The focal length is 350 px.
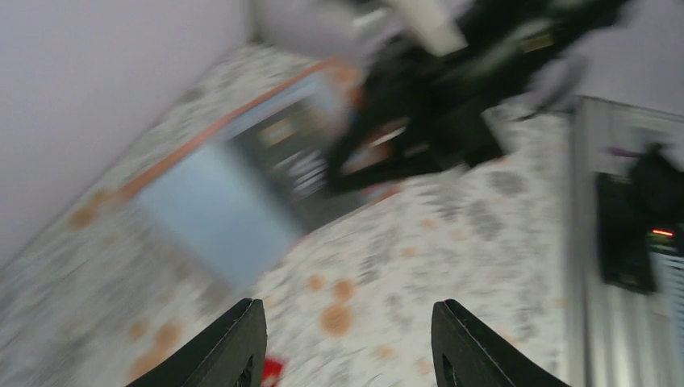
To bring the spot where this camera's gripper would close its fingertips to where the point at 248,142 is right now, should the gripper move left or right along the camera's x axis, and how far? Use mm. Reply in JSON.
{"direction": "left", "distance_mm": 56}

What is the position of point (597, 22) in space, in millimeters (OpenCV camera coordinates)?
(128, -86, 174)

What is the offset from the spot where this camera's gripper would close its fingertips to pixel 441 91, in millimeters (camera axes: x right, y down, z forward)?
(46, -84, 76)

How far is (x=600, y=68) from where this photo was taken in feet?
2.13

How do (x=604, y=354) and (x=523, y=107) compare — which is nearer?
(x=604, y=354)

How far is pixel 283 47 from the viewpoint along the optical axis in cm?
85.2

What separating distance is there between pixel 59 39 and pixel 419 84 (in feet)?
1.67

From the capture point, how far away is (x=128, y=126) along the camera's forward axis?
23.19 inches

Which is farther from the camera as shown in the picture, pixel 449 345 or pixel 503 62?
pixel 503 62

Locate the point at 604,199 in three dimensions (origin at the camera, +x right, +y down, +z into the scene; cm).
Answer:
(39.9, 1.1, 52.9)

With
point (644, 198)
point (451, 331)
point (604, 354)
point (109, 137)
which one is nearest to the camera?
point (451, 331)

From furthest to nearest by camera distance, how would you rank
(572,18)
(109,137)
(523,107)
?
(523,107)
(109,137)
(572,18)

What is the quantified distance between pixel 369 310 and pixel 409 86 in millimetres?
329

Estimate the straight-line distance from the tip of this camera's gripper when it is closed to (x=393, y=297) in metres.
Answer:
0.37

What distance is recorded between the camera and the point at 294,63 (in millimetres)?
753

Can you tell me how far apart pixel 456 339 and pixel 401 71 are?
0.15 meters

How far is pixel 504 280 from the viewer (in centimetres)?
46.4

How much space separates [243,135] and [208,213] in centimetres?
5.3

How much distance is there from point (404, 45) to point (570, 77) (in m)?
0.65

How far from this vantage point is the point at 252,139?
0.658ft

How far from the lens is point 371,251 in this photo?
0.49 metres

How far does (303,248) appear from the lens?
488 mm

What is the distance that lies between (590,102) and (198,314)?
30.93 inches

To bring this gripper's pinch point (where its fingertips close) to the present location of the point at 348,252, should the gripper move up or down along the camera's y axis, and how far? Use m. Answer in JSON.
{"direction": "down", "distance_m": 0.049}

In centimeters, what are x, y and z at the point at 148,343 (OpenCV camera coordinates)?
(-23.0, 17.9, 40.9)

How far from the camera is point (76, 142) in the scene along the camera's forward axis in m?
0.51

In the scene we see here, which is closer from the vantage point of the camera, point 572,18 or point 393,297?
point 572,18
